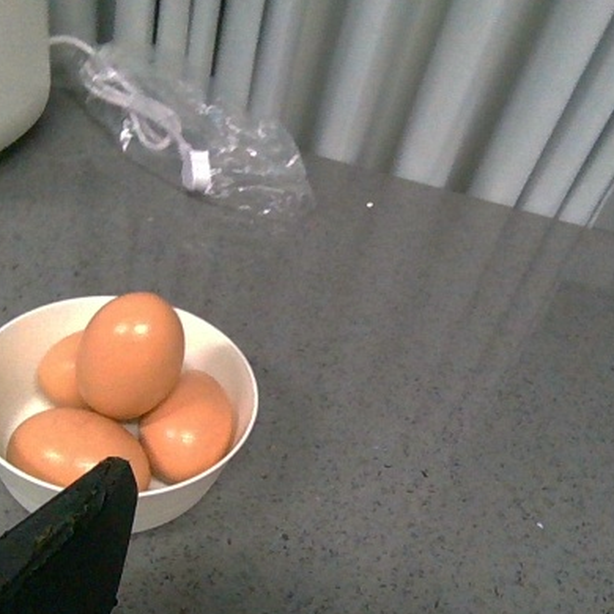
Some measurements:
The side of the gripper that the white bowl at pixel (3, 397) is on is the left.
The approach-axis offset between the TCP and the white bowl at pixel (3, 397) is 5.8 in.
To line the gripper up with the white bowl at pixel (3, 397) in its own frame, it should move 5.9 in to the left and 3.5 in down.
